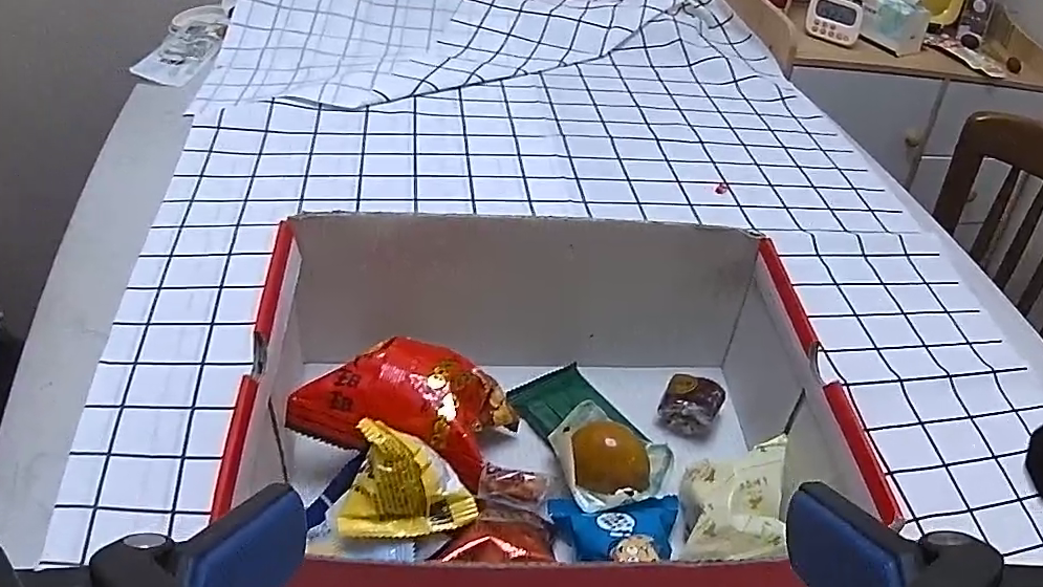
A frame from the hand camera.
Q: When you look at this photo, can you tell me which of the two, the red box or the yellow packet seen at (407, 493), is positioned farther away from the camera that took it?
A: red box
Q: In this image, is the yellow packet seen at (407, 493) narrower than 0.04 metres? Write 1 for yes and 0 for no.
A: 0
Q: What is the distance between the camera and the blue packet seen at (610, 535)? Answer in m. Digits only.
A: 0.369
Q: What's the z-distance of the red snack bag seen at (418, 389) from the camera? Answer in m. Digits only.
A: 0.386
